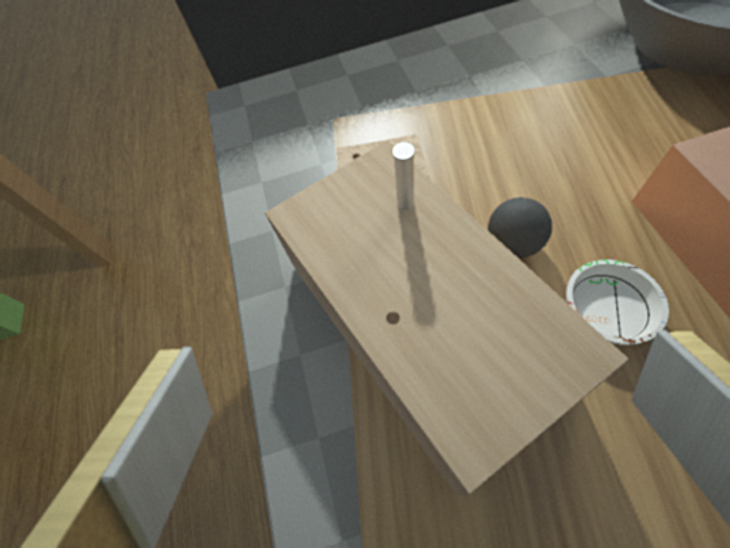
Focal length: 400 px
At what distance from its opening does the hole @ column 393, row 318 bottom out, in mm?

4

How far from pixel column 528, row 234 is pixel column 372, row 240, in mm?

106

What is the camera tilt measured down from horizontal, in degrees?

60

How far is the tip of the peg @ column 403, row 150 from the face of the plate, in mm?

43

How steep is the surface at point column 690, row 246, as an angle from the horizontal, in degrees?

90

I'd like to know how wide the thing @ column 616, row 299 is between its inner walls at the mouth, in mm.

53

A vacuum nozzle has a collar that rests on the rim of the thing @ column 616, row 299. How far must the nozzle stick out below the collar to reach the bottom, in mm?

13

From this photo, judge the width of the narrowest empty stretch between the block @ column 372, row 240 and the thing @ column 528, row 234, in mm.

24

